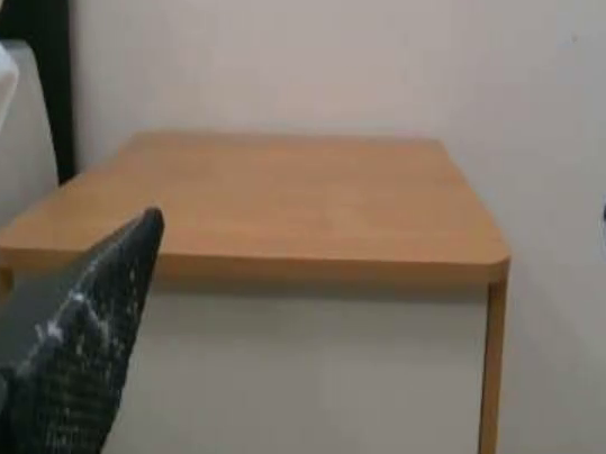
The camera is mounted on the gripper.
1. How far off is the table at (x=274, y=193) from whoever took this picture?
[1] 0.125 metres
[2] 0.252 metres
[3] 1.023 metres
[4] 0.508 metres
4
2. Depth order question: does the point at (x=435, y=41) come after the point at (x=464, y=375) going away from the camera?
[1] No
[2] Yes
2
3. What's the z-distance of the point at (x=118, y=58) from the camera?
[1] 0.711 metres
[2] 1.450 metres
1
